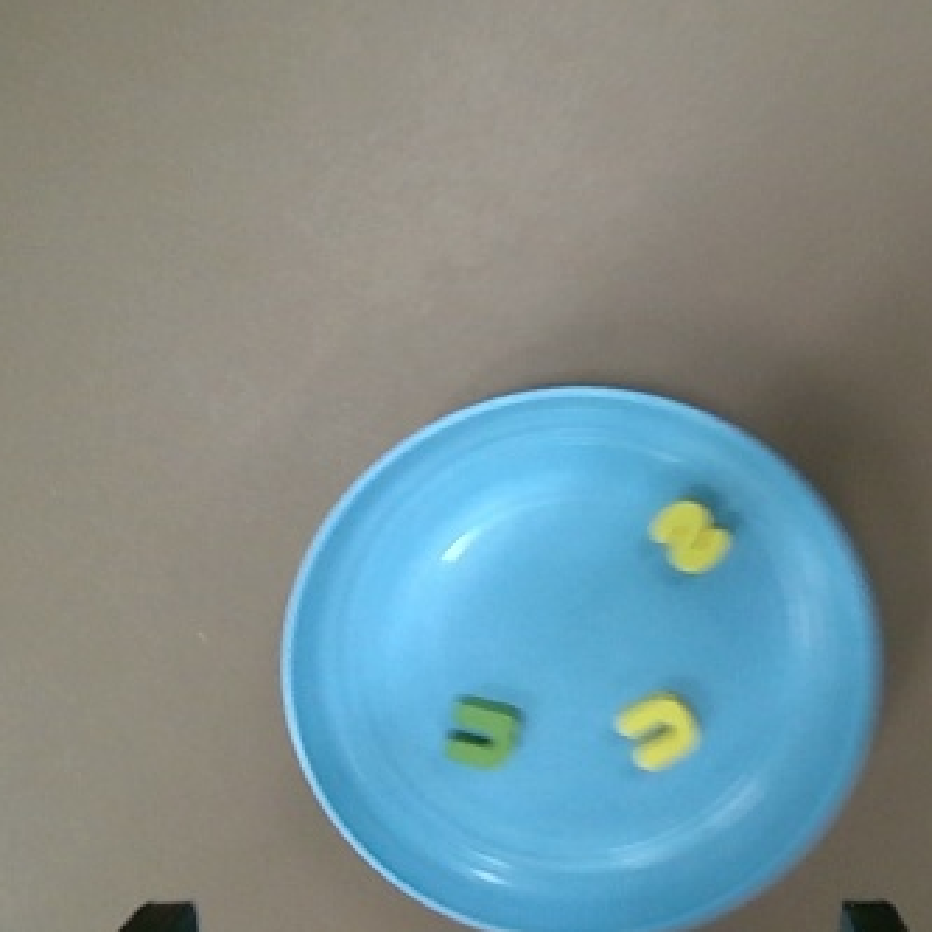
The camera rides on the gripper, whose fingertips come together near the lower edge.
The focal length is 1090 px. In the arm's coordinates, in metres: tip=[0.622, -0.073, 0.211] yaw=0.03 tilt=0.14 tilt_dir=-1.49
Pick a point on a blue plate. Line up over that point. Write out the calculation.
Blue plate: pixel (491, 575)
Where the gripper would land: (555, 553)
Error right in the image ~ -0.022 m
Error up in the image ~ -0.007 m
Image right, in the arm's axes = (cos(yaw), sin(yaw)) = (cos(0.03), sin(0.03)) = (1.000, 0.030)
Image up, in the arm's axes = (-sin(yaw), cos(yaw)) = (-0.030, 1.000)
Move = error right * image right + error up * image up = -0.022 * (1.000, 0.030) + (-0.007) * (-0.030, 1.000) = (-0.022, -0.008) m
New position = tip + move = (0.622, -0.073) + (-0.022, -0.008) = (0.600, -0.081) m
Distance to move = sqrt((-0.022)**2 + (-0.008)**2) = 0.023 m
Lined up to begin with (within 0.02 m)? 0.023 >= 0.02, so no
